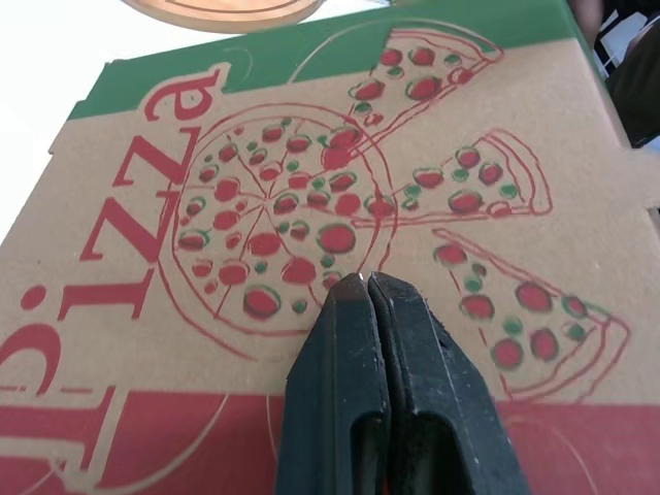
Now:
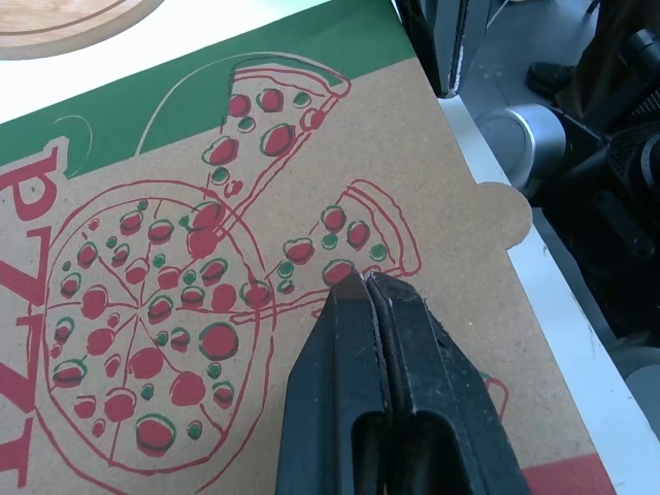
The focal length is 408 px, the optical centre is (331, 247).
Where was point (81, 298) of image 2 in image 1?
[216, 184]
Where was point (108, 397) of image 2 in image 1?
[224, 265]
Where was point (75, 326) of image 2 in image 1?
[206, 205]
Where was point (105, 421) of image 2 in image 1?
[218, 283]
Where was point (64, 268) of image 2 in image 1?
[206, 160]
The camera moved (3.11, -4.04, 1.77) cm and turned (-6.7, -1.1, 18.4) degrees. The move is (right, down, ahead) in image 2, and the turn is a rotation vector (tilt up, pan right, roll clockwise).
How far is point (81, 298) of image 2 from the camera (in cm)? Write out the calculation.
Match in image 1: (216, 184)
Lens distortion: small
Without the rotation = (216, 184) rotated by (6.7, 1.1, -18.4) degrees = (200, 175)
Disparity in y = 175 - 298 = -123 px
Pixels from centre = 175 - 247 = -72 px
Depth = (focal length * move down - pixels from centre * move ahead) / disparity = (408 * (-4.04) - (-72) * 1.77) / (-123) = (-1648.32 - (-127.44)) / (-123) = -1520.88 / (-123) = 12.4 cm
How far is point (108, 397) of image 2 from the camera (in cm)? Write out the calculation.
Match in image 1: (224, 265)
Lens distortion: small
Without the rotation = (224, 265) rotated by (6.7, 1.1, -18.4) degrees = (236, 249)
Disparity in y = 249 - 397 = -148 px
Pixels from centre = 249 - 247 = 2 px
Depth = (focal length * move down - pixels from centre * move ahead) / disparity = (408 * (-4.04) - 2 * 1.77) / (-148) = (-1648.32 - 3.54) / (-148) = -1651.86 / (-148) = 11.2 cm
